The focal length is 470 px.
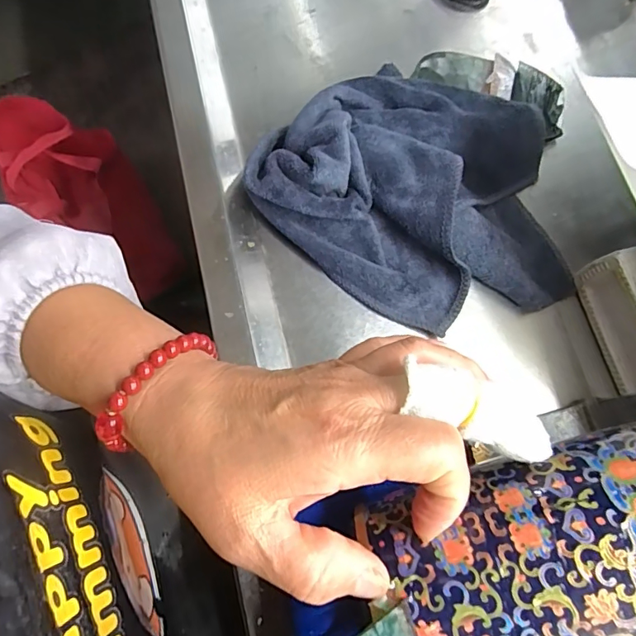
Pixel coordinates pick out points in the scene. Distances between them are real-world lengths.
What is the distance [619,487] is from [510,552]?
4.8 cm

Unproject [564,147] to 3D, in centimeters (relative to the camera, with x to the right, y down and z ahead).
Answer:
(19.9, -13.8, 38.4)

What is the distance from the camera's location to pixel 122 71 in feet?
3.462

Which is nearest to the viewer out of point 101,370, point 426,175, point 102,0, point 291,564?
point 291,564

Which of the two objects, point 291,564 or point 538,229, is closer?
point 291,564

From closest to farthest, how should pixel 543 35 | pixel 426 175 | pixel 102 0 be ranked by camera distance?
pixel 426 175 → pixel 543 35 → pixel 102 0

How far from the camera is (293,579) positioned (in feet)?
0.527

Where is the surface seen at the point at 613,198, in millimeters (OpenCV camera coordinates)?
(233, -94, 375)

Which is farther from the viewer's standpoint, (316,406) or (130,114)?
(130,114)

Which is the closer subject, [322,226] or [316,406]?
[316,406]

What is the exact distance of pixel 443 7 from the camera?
0.412m

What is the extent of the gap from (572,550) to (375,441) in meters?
0.081

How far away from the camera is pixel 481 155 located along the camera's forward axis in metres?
0.347

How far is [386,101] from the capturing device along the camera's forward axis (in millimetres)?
339

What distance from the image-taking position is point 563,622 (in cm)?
16.5

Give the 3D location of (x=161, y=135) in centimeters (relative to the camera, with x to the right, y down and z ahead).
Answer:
(-31.5, -36.6, 95.5)

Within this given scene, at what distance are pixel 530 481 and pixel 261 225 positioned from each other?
229 millimetres

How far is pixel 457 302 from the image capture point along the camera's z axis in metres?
0.326

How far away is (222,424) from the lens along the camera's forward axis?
0.585 ft

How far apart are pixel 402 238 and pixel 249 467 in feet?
0.715

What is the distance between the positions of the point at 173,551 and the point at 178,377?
0.187 metres

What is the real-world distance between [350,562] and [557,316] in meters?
0.248

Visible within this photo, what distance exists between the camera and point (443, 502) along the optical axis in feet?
0.566
